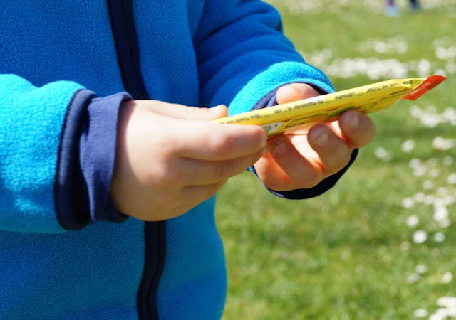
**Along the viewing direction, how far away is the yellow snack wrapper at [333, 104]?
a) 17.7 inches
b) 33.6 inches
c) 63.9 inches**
a

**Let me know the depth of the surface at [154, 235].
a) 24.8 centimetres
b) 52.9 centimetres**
b

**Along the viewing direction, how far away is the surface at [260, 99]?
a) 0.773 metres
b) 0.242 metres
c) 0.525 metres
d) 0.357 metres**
c

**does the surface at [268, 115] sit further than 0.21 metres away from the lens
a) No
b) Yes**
b

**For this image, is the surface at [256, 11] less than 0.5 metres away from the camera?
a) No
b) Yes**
a

